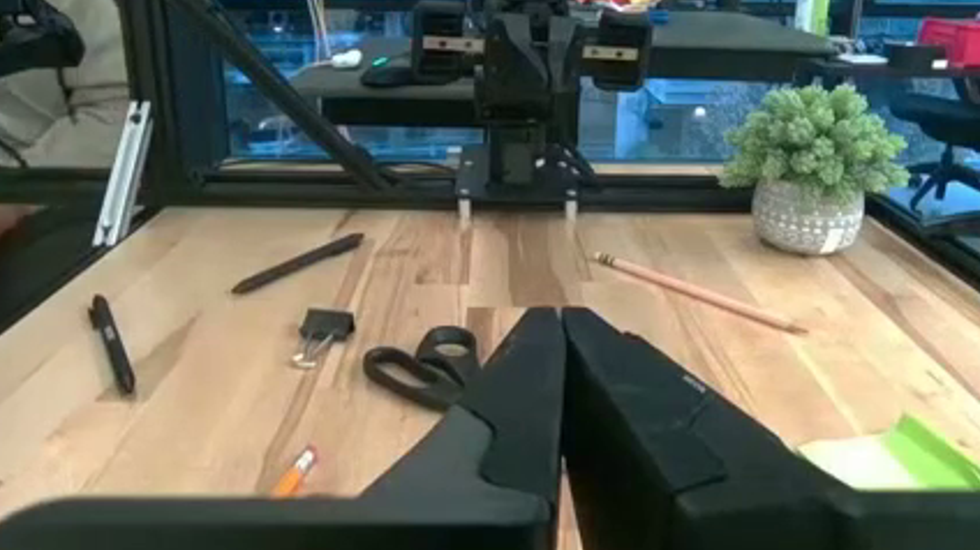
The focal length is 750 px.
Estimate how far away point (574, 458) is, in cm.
9.0
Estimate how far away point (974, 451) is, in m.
0.39
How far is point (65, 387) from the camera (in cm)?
44.0
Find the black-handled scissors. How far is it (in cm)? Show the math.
Location: (428, 377)
Endpoints: (384, 388), (476, 357)
Size in pixels = sqrt((476 - 384)**2 + (388 - 357)**2) = 97 px
Physical size ~ 6.2 cm
Depth = focal length * physical size / size in pixels = 750 * 6.2 / 97 = 47.9 cm
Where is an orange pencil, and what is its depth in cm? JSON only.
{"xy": [294, 474], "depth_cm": 36.8}
